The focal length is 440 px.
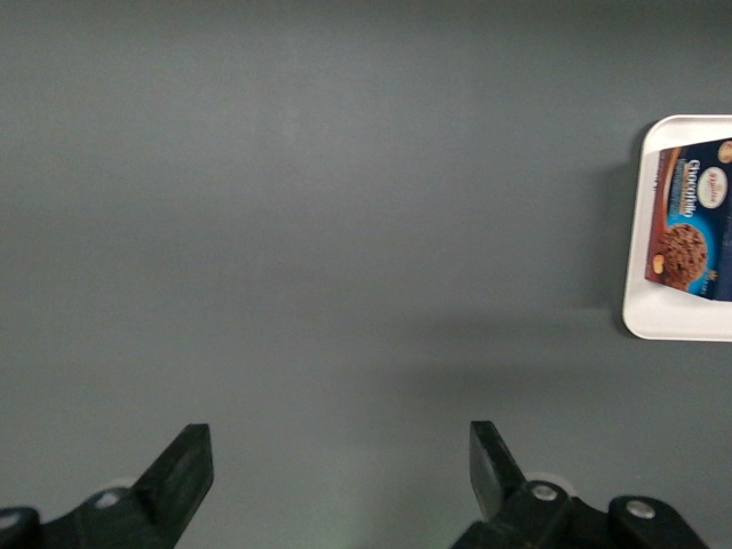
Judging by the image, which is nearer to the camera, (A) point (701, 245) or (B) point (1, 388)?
(A) point (701, 245)

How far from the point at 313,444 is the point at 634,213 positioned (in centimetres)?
50.3

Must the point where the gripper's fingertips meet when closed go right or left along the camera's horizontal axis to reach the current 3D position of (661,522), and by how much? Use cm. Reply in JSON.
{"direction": "right", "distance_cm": 7.2}

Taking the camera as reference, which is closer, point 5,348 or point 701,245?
point 701,245

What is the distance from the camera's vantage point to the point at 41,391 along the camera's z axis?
596 mm

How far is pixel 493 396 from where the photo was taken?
587mm

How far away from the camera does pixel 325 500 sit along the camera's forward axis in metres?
0.62

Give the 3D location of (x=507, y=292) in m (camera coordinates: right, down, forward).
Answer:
(0.174, 0.015, 0.558)

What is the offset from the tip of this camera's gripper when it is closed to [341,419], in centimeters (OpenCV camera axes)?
(-2.5, 13.4, 43.3)

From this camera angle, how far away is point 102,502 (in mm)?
103

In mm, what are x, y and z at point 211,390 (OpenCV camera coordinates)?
(-212, 147, 592)

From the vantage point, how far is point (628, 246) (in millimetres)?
537

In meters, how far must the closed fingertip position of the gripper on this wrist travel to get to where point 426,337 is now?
0.42

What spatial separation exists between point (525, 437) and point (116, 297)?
1.871 feet

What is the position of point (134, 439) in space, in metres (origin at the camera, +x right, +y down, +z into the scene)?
(-0.324, 0.219, 0.607)

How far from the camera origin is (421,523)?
24.52 inches

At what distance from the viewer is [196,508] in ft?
0.45

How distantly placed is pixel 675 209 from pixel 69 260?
72.2cm

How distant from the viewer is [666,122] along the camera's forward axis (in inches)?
19.96

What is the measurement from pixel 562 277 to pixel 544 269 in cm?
2.4

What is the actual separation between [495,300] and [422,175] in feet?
0.59

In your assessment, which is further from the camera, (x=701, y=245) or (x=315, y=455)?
(x=315, y=455)

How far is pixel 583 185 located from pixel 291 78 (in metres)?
0.37

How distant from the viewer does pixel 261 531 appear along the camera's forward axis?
2.072 feet

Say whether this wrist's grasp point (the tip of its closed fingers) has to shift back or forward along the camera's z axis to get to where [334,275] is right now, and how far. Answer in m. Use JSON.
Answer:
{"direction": "forward", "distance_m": 0.397}
